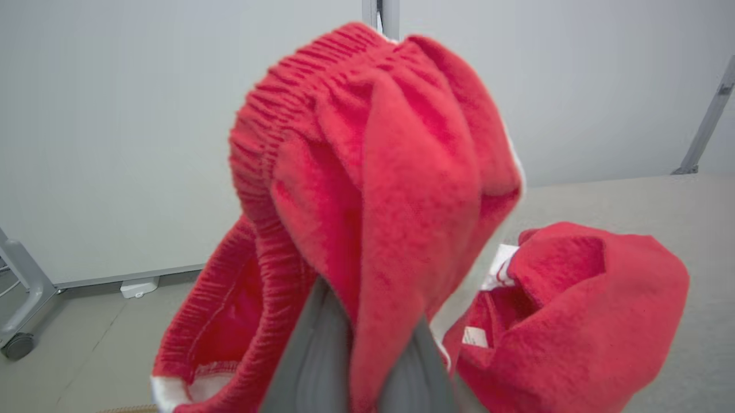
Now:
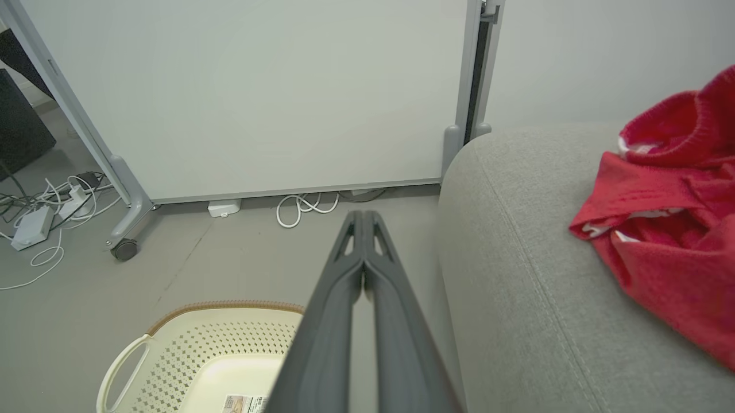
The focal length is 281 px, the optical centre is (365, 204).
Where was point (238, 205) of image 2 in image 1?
[155, 283]
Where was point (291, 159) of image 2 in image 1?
[211, 233]
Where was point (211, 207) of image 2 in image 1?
[124, 288]
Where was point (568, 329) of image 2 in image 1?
out of view
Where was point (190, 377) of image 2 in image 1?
out of view
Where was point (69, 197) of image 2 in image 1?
out of view
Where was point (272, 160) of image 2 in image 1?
[190, 235]
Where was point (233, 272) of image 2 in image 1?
[144, 363]
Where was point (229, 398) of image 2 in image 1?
out of view
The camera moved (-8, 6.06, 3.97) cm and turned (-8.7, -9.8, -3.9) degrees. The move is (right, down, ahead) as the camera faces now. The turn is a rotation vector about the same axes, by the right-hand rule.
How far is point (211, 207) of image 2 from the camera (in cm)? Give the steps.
Same point in image 1: (124, 288)
Lens distortion: too large to triangulate
Estimated depth ~ 89.7 cm
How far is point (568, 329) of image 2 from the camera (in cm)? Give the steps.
Same point in image 1: out of view, so can't triangulate
Estimated depth ~ 20.5 cm
